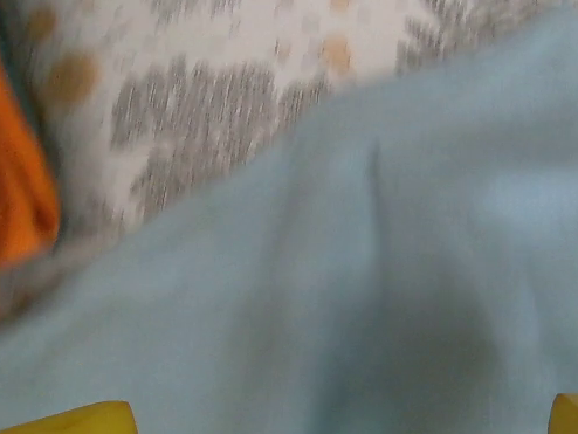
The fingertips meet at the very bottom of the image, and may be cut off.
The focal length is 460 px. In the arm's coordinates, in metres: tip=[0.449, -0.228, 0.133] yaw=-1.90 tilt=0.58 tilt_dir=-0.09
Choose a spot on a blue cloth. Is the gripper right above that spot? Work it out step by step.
Blue cloth: at (341, 339)
Spot straight below the gripper: (375, 356)
Gap right in the picture ~ -0.016 m
Gap up in the picture ~ 0.006 m
Picture right, in the arm's axes = (cos(yaw), sin(yaw)) = (cos(-1.90), sin(-1.90)) = (-0.323, -0.946)
Picture up, in the arm's axes = (-sin(yaw), cos(yaw)) = (0.946, -0.323)
Move = gap right * picture right + gap up * picture up = -0.016 * (-0.323, -0.946) + 0.006 * (0.946, -0.323) = (0.011, 0.013) m
New position = tip + move = (0.449, -0.228) + (0.011, 0.013) = (0.460, -0.215) m
Distance to move = sqrt(0.011**2 + 0.013**2) = 0.017 m
Lined up (within 0.02 m)? 0.017 < 0.02, so yes
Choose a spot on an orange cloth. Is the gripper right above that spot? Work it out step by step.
Orange cloth: at (5, 205)
Spot straight below the gripper: (375, 356)
Gap right in the picture ~ -0.150 m
Gap up in the picture ~ 0.066 m
Picture right, in the arm's axes = (cos(yaw), sin(yaw)) = (cos(-1.90), sin(-1.90)) = (-0.323, -0.946)
Picture up, in the arm's axes = (-sin(yaw), cos(yaw)) = (0.946, -0.323)
Move = gap right * picture right + gap up * picture up = -0.150 * (-0.323, -0.946) + 0.066 * (0.946, -0.323) = (0.111, 0.121) m
New position = tip + move = (0.449, -0.228) + (0.111, 0.121) = (0.560, -0.107) m
Distance to move = sqrt(0.111**2 + 0.121**2) = 0.164 m
Lined up (within 0.02 m)? 0.164 >= 0.02, so no
